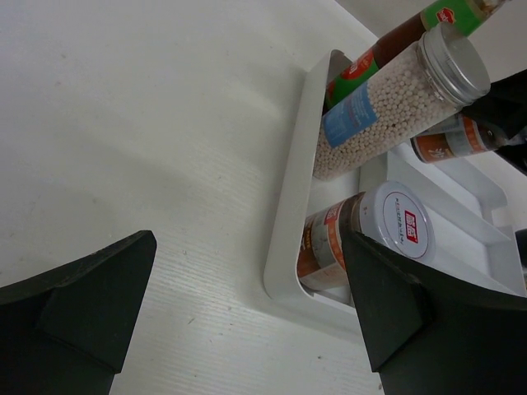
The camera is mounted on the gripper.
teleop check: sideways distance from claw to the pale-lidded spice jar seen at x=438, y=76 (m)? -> Maybe 0.121 m to the right.
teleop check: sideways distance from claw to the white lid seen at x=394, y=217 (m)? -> Maybe 0.090 m to the right.
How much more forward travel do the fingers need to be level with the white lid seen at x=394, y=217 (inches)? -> It's 1.5 in.
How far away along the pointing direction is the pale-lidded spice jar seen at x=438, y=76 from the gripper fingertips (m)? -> Approximately 0.109 m.
